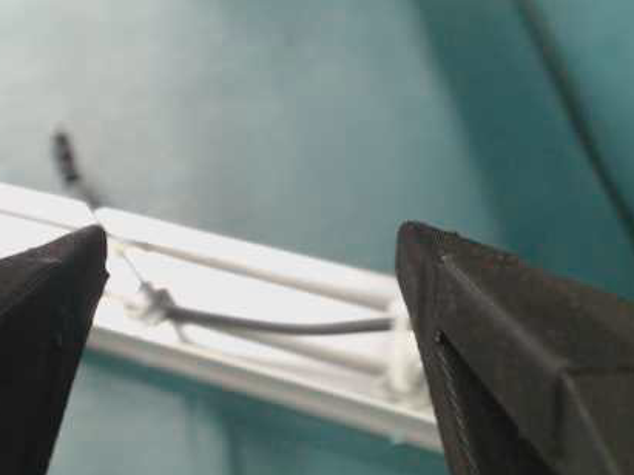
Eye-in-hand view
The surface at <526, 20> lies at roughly 562 millimeters from the camera.
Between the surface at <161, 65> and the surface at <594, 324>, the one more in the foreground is the surface at <594, 324>.
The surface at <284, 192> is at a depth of 510 millimeters.
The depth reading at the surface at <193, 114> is 555 millimeters.
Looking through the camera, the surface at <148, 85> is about 577 millimeters away.
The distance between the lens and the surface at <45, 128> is 569 millimeters.
